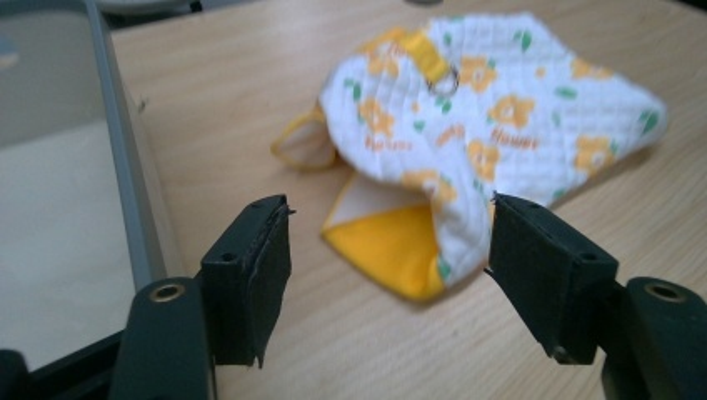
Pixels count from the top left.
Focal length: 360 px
Of the two, the surface at (275, 177) and the surface at (441, 274), which one is farther back? the surface at (275, 177)
Depth estimate for the surface at (35, 130), please. roughly 253 mm
Figure out the depth difference between the surface at (254, 47) and the closer surface at (426, 102) roughly 97 mm
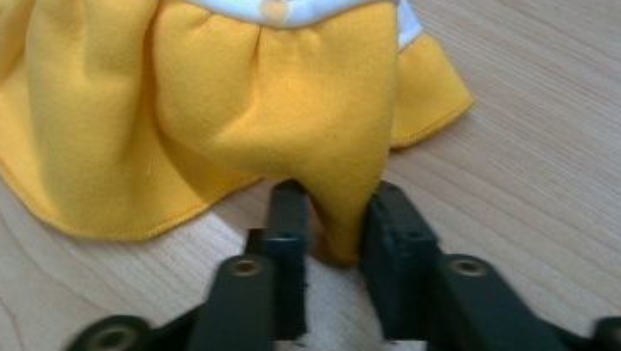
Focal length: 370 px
Of the two, the surface at (499, 21) and the surface at (295, 97), which one is farther back? the surface at (499, 21)
Depth estimate for the surface at (383, 143), please. roughly 84 mm
Figure out the depth difference between the surface at (577, 229) and the closer surface at (128, 43) roughly 33 mm
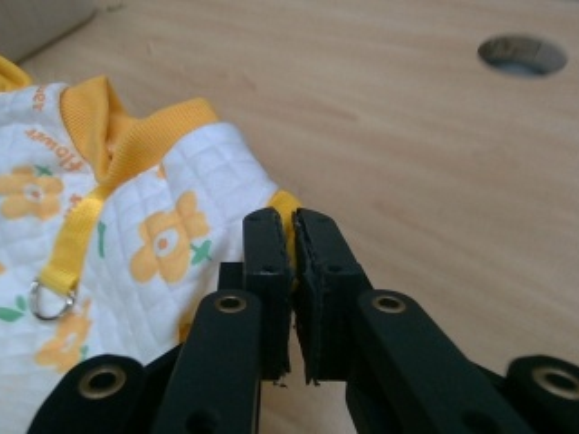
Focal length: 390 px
Of the two, the surface at (288, 125) and the surface at (138, 252), which one is farther back? the surface at (288, 125)
Depth estimate for the surface at (344, 255), please. roughly 83 mm
Figure out the depth difference between the surface at (116, 35) and the closer surface at (565, 340) roughly 163 mm
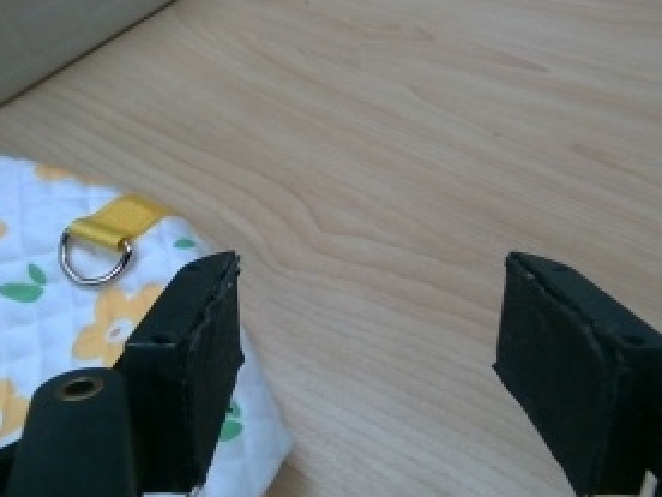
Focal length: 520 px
Of the two, the surface at (281, 469) and the surface at (200, 25), which one is farther back? the surface at (200, 25)
Depth estimate for the surface at (137, 272), please. roughly 158 mm
Figure out the depth difference between the surface at (243, 49) and the closer surface at (53, 236) roughly 168 mm
